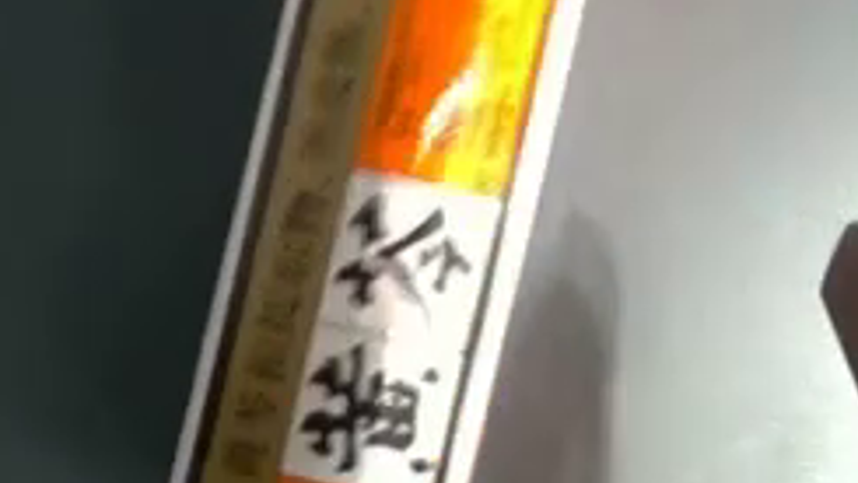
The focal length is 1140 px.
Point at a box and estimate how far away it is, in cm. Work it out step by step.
Location: (379, 274)
Edges: (255, 134), (538, 201)
Size in pixels = √((538 − 255)² + (201 − 134)²) = 291 px
True size ≈ 3.5 cm
Distance = focal length × true size ÷ size in pixels = 1140 × 3.5 ÷ 291 = 13.7 cm
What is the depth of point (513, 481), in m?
0.175
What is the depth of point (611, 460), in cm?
17.4
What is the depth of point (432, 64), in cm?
13.2
